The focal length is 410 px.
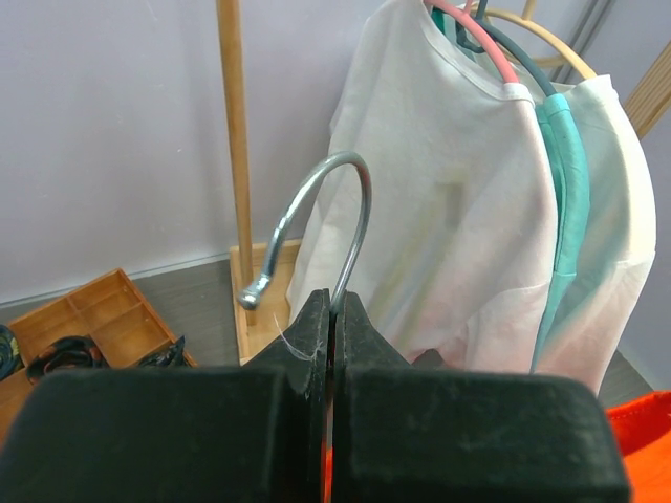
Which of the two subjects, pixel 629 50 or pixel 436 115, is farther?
pixel 629 50

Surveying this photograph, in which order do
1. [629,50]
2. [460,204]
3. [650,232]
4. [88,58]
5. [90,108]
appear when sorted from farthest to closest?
1. [629,50]
2. [90,108]
3. [88,58]
4. [460,204]
5. [650,232]

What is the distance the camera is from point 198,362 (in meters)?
0.64

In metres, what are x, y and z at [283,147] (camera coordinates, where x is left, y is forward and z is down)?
(0.087, 0.680, -0.175)

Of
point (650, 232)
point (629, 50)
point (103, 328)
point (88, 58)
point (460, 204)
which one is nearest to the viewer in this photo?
point (650, 232)

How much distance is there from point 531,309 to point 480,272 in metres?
0.05

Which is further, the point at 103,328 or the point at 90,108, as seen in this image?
the point at 103,328

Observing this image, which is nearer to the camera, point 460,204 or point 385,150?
point 460,204

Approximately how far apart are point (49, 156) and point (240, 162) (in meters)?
0.31

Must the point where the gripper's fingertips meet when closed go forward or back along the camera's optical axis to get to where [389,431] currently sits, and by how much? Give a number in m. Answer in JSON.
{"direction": "back", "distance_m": 0.117}

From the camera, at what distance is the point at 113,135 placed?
55.6 centimetres

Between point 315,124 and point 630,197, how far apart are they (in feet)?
1.57

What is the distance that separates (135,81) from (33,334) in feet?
1.33

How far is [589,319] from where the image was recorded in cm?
35.4

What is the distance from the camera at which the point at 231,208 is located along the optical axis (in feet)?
2.40

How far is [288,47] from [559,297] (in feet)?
1.53

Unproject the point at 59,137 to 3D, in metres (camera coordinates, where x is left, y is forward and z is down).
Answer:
(0.361, 0.530, -0.150)

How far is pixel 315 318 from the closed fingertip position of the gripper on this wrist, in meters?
0.04

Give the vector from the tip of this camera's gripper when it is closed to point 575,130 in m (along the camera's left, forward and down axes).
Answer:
(-0.177, 0.149, -0.107)

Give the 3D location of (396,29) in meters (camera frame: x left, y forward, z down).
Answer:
(-0.065, 0.438, -0.239)

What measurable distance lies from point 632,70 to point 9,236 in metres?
1.02

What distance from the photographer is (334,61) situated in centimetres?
60.4

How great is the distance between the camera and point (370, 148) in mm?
510

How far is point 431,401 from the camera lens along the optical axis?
33mm

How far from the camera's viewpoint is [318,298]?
0.439ft

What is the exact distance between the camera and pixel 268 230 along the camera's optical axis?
31.80 inches

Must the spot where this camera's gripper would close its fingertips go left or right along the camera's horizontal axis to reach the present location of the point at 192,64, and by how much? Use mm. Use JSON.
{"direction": "left", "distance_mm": 185}
